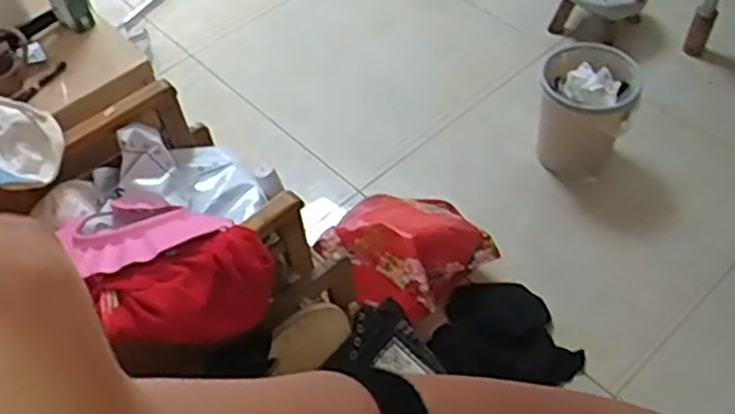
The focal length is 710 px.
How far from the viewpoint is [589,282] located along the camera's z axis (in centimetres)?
174.9

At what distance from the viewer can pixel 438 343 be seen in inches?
64.53

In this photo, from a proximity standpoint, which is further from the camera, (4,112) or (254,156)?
(254,156)

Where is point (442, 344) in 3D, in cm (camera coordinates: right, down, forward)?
(17.2, 31.3, 163.0)

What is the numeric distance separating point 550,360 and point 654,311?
34.0 cm

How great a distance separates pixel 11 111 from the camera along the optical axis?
1101mm

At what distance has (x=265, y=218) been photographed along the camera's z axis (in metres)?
1.02

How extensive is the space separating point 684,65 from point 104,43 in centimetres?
169.4

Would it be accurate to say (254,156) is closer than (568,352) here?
No

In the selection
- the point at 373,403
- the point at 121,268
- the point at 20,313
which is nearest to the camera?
the point at 20,313

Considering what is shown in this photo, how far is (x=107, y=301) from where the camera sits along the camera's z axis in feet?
2.95

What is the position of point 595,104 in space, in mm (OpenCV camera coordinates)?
(553, -248, 1731)

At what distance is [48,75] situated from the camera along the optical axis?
3.887 feet

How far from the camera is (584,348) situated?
1574 millimetres

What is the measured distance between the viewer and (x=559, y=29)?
2494 mm

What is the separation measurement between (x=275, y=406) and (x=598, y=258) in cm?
164.2

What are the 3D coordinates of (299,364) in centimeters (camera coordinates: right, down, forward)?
(-10.1, 23.6, 107.0)

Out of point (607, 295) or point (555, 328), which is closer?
point (555, 328)

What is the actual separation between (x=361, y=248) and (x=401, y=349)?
1.586ft

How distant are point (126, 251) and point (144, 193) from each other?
0.27 m

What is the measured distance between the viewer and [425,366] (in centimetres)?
118.0

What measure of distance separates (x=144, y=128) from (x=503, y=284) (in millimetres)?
914

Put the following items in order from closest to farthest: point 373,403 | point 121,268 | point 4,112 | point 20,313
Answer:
point 20,313, point 373,403, point 121,268, point 4,112
